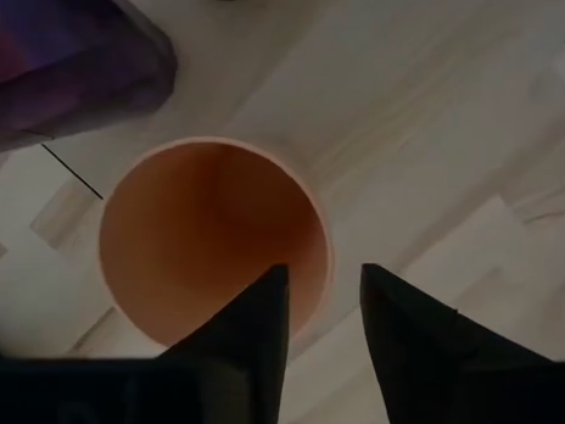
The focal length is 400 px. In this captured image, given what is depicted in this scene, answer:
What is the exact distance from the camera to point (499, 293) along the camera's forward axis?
1.002 ft

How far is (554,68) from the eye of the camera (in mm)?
261

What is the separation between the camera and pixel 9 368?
3.5 centimetres

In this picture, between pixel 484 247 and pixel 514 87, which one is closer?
pixel 514 87

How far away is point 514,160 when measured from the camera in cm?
27.8

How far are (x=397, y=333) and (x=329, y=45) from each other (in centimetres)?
21.7

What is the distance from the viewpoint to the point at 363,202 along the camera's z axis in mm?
295

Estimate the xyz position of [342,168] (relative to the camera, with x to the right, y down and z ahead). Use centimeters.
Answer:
(4.4, -3.1, 28.4)

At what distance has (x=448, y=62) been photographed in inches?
10.33

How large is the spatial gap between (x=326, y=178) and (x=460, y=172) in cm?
9.8

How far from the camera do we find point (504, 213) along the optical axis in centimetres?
28.9

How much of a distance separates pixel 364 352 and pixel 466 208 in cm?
14.4

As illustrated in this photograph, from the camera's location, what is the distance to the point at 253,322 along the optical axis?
69 mm

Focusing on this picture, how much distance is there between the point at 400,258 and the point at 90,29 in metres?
0.25

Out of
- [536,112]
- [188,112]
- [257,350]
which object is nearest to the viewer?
[257,350]

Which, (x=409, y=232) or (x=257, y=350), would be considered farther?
(x=409, y=232)

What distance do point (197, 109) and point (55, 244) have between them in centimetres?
17.8

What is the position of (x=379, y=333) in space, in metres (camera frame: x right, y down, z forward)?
(0.022, 0.027, 0.087)

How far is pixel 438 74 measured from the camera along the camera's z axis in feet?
0.87

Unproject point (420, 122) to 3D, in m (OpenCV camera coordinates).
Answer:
(0.098, -0.063, 0.276)

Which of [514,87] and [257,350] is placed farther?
[514,87]

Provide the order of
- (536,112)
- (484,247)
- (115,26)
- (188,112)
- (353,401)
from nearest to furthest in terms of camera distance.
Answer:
(115,26) < (188,112) < (536,112) < (484,247) < (353,401)

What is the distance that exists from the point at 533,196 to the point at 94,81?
0.958ft
